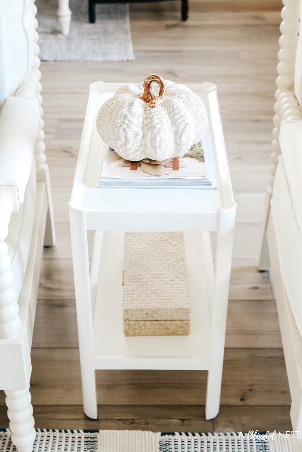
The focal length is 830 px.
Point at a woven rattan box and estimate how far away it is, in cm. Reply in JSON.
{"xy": [155, 285], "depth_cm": 189.1}
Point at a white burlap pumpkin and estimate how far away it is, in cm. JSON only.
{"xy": [152, 120], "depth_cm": 160.6}
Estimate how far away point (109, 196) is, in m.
1.62
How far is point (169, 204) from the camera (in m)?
1.60
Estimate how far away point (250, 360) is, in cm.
201.0
